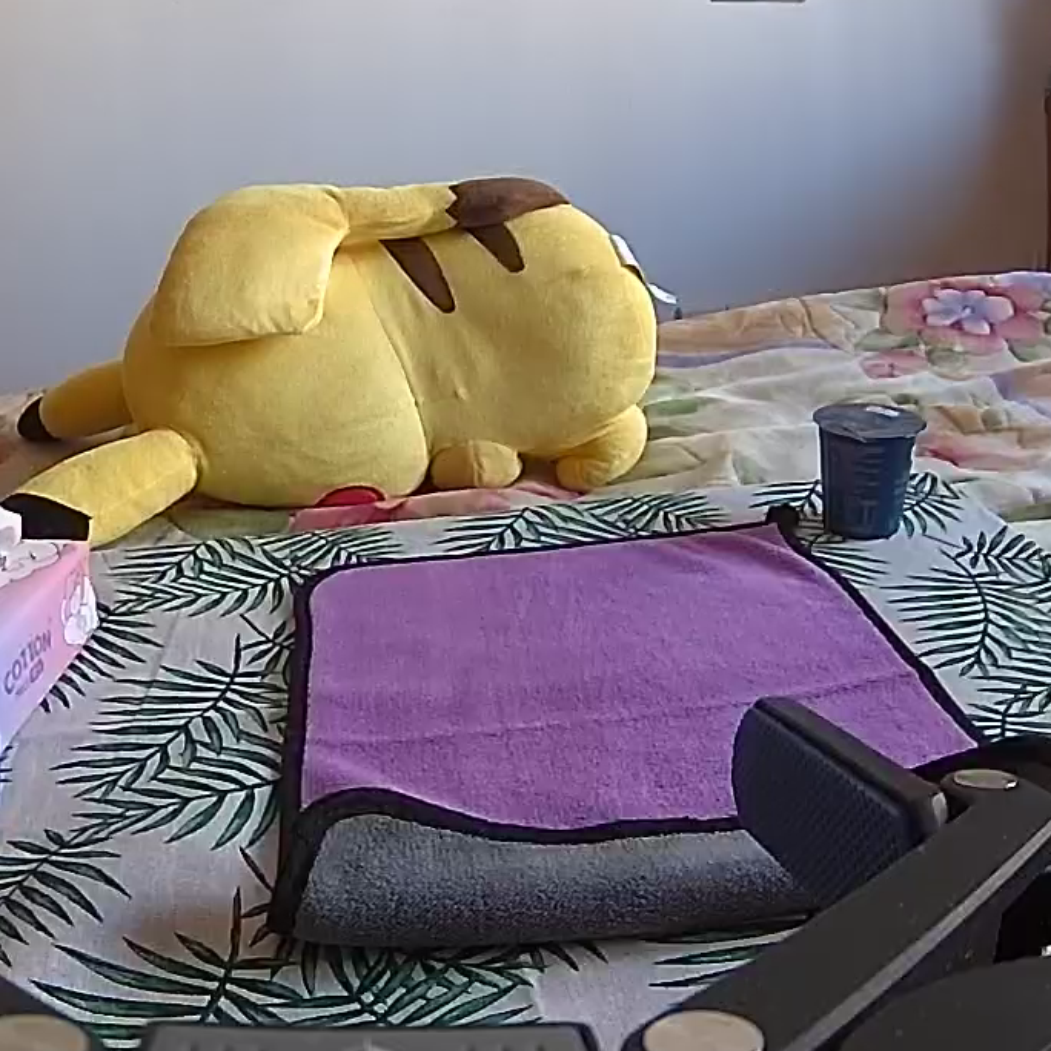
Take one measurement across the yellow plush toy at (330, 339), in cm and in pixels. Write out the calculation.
Actual size ≈ 21.5 cm
Endpoints: (313, 186), (348, 486)
Size in the image = sqrt((348 - 313)^2 + (486 - 186)^2) = 302 px
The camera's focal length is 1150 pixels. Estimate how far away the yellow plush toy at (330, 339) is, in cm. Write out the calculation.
Distance from the camera = focal length * actual size / size in the image = 1150 * 21.5 / 302 = 81.9 cm
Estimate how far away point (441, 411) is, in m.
0.806
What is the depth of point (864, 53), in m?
1.743
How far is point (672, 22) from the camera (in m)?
1.725
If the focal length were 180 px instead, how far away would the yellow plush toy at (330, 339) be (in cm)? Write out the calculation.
Distance from the camera = focal length * actual size / size in the image = 180 * 21.5 / 302 = 12.8 cm
